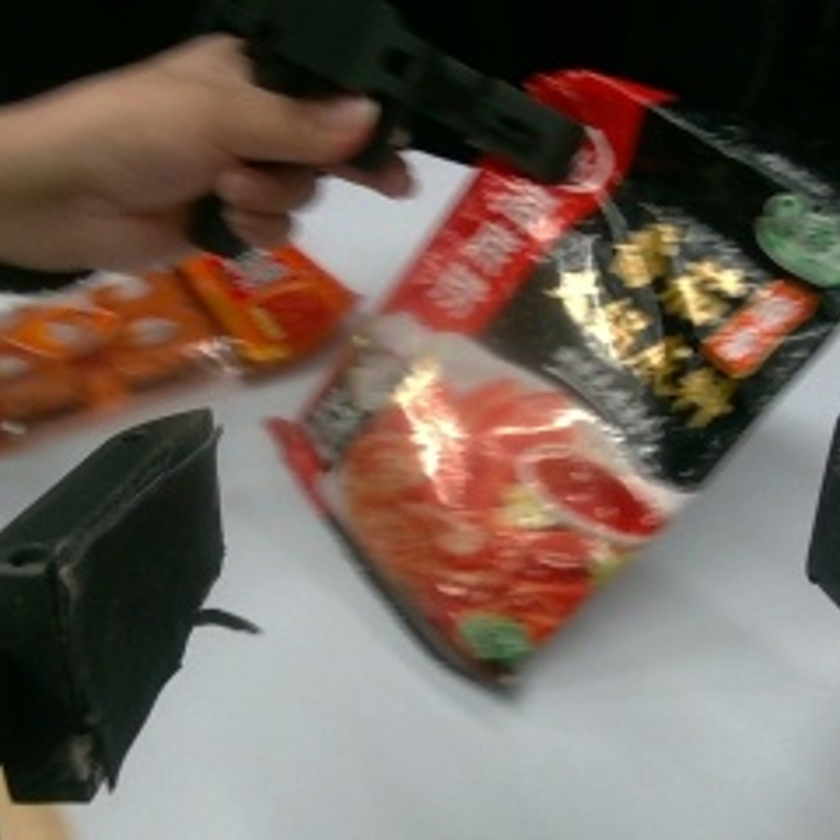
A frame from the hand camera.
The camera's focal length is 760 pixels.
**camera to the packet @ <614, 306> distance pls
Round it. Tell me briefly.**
In this image, the depth of the packet @ <614, 306> is roughly 0.27 m.

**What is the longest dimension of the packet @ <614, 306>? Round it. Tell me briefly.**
In the real world, the longest dimension of the packet @ <614, 306> is about 0.21 m.

